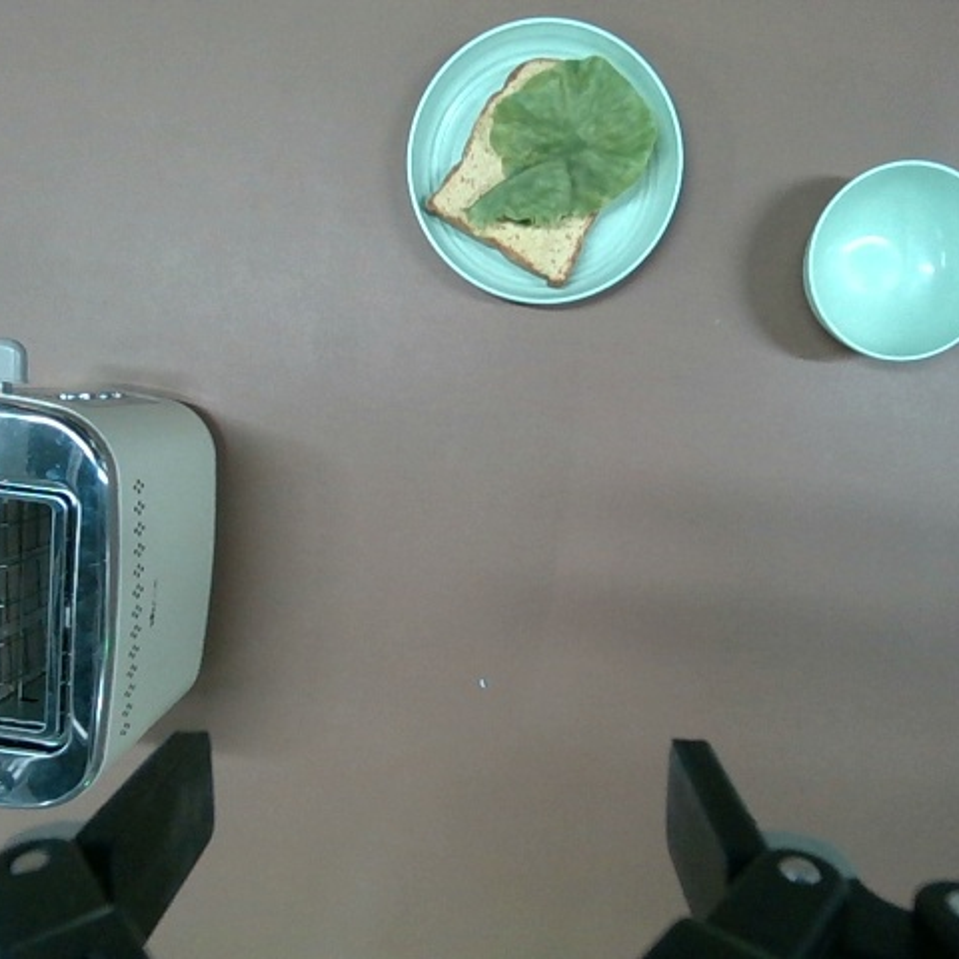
TCP lateral offset to the toaster at (x=80, y=490) (cm; positive means right):
-22.3
axial distance tip to the toaster at (x=80, y=490) (cm):
27.8
hand-cam up/down offset from the gripper's centerline to the toaster at (x=80, y=490) (cm; positive means down):
-3.7
